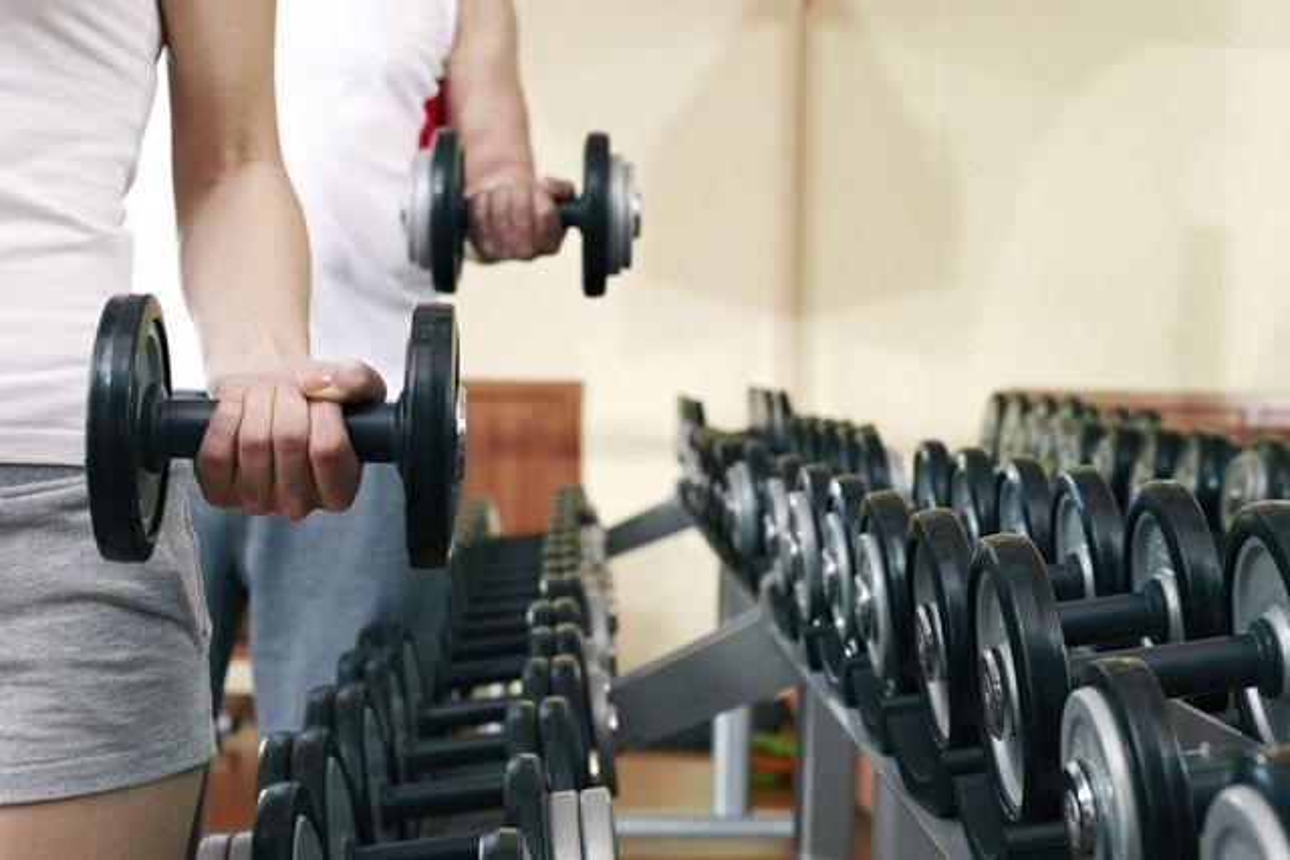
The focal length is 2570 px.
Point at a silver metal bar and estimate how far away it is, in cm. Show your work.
Pixel: (732, 730)
Endpoints: (726, 570), (732, 816)
Size in pixels = sqrt((732 - 726)^2 + (816 - 570)^2) = 246 px
Actual size: about 40.0 cm
Distance = focal length * actual size / size in pixels = 2570 * 40.0 / 246 = 417.9 cm
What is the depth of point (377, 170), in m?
2.517
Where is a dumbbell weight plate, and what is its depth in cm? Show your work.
Pixel: (121, 427)
Endpoints: (121, 560), (130, 297)
Size in pixels = sqrt((130 - 121)^2 + (560 - 297)^2) = 263 px
Actual size: about 15.4 cm
Distance = focal length * actual size / size in pixels = 2570 * 15.4 / 263 = 150.5 cm
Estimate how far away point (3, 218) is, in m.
1.565
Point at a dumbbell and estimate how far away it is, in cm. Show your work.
Pixel: (182, 423)
Endpoints: (85, 427), (464, 432)
Size in pixels = sqrt((464 - 85)^2 + (432 - 427)^2) = 379 px
Actual size: about 22.6 cm
Distance = focal length * actual size / size in pixels = 2570 * 22.6 / 379 = 153.3 cm
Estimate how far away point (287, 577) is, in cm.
242.8
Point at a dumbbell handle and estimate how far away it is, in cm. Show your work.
Pixel: (198, 411)
Endpoints: (142, 427), (398, 434)
Size in pixels = sqrt((398 - 142)^2 + (434 - 427)^2) = 256 px
Actual size: about 15.5 cm
Distance = focal length * actual size / size in pixels = 2570 * 15.5 / 256 = 155.6 cm
